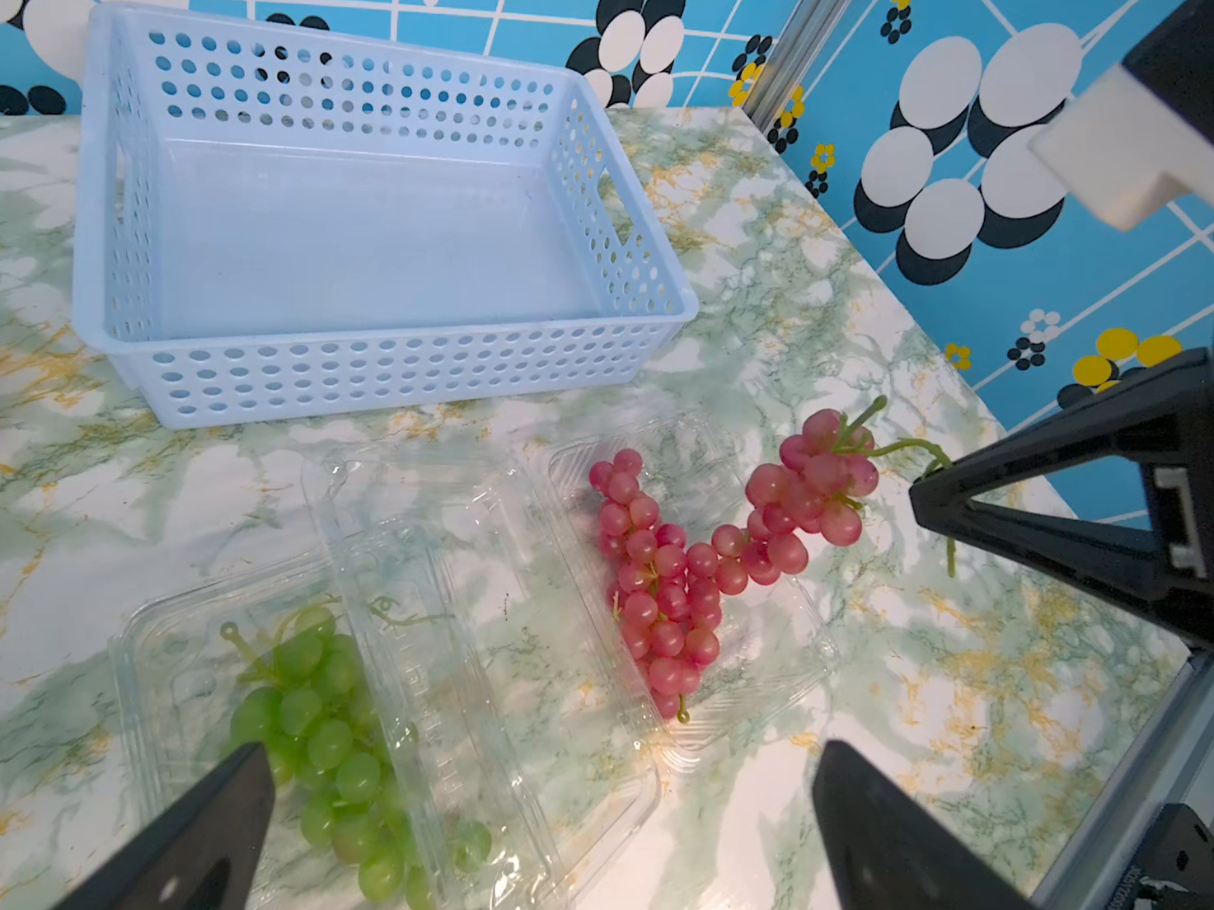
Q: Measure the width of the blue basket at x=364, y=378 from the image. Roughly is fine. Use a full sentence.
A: The real width of the blue basket at x=364, y=378 is roughly 35 cm.
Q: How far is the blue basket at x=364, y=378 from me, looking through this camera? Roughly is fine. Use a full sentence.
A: The camera depth at the blue basket at x=364, y=378 is 32 cm.
